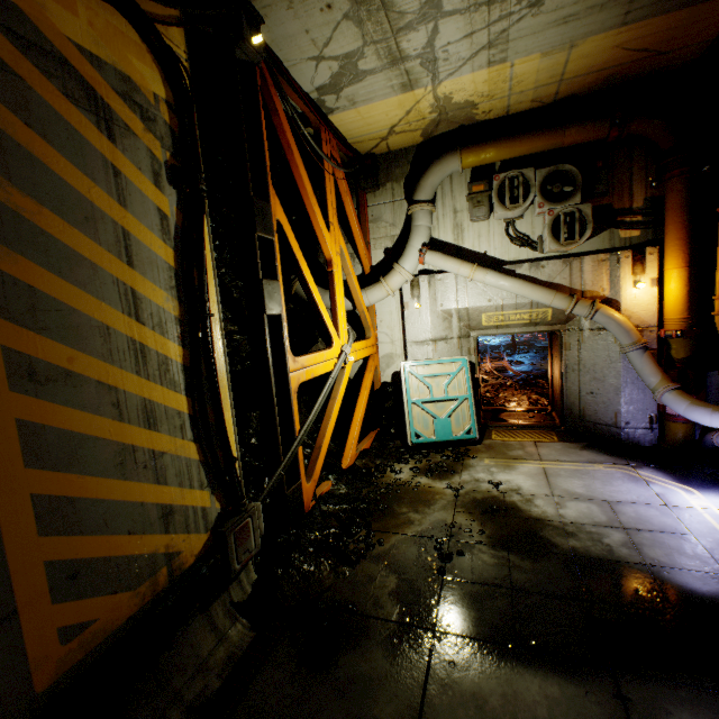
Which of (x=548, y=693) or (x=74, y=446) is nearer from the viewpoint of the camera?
(x=74, y=446)

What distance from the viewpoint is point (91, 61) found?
9.14 ft

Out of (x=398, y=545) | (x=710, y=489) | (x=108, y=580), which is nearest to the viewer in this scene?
(x=108, y=580)

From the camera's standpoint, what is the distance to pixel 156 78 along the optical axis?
132 inches

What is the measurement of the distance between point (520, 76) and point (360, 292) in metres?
4.93

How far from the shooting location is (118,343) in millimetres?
2891

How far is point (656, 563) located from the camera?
423 cm

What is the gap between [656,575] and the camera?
404 cm

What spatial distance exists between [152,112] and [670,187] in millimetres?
8520

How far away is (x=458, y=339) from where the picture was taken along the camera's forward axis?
29.5 ft

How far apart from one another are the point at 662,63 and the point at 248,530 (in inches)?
394

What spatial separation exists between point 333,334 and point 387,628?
4.64 m

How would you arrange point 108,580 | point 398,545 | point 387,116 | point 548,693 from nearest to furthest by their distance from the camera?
point 108,580, point 548,693, point 398,545, point 387,116

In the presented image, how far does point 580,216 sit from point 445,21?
4.42m

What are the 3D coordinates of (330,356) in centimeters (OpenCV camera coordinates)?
(-54, -5, 676)

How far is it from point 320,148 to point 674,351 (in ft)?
25.8

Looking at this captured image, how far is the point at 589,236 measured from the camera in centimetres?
773

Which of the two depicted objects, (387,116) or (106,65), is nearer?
(106,65)

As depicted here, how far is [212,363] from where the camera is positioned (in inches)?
146

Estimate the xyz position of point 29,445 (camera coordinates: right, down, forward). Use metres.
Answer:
(-2.12, 0.55, 2.31)

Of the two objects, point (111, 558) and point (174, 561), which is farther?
point (174, 561)

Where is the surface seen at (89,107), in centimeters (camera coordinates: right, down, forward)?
(-207, -193, 275)

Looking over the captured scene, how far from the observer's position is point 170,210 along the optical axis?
3422 millimetres
